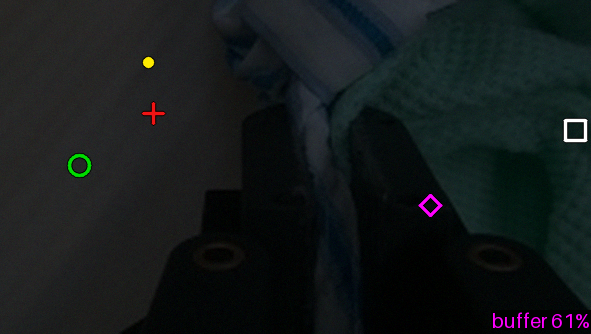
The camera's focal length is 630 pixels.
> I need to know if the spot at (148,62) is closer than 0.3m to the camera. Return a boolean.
True
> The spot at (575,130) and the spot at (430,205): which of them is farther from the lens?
spot at (575,130)
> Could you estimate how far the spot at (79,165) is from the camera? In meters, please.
0.14
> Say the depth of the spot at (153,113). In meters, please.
0.14
